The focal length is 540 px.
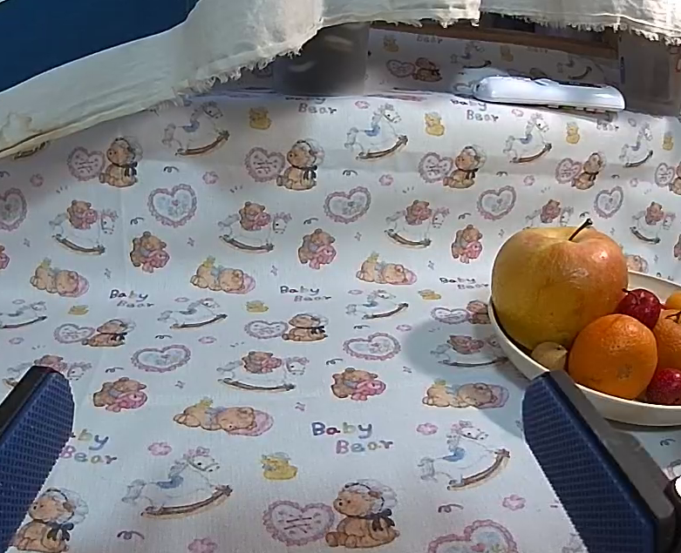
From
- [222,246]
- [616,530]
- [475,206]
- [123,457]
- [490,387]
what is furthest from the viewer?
[475,206]

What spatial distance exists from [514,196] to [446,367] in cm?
19.3

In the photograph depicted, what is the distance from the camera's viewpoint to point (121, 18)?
0.288 meters

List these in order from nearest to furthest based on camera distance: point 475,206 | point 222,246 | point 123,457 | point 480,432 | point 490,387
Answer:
point 123,457
point 480,432
point 490,387
point 222,246
point 475,206

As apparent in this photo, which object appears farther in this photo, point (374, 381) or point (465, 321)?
point (465, 321)

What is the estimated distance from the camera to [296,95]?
398 millimetres

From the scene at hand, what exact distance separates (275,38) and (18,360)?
250mm

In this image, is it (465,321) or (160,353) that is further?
(465,321)

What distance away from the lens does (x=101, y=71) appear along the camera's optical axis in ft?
0.968

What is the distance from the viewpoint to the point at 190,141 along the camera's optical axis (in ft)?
1.191

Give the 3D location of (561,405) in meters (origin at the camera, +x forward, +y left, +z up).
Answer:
(0.097, -0.043, -0.026)

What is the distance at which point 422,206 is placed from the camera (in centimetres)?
42.8

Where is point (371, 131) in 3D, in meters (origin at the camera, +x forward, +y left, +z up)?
(0.386, -0.023, 0.106)

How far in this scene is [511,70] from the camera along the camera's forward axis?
517mm

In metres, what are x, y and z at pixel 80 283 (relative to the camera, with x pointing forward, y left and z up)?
(0.386, 0.203, -0.009)

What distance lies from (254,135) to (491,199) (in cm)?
20.6

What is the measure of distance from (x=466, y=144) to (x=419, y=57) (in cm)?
15.1

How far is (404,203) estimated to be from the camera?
422 mm

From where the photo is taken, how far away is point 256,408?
0.907 ft

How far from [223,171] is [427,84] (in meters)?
0.224

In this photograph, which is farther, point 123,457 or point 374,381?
point 374,381

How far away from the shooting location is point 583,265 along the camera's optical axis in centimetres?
28.3

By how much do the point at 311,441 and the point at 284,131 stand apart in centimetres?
22.2
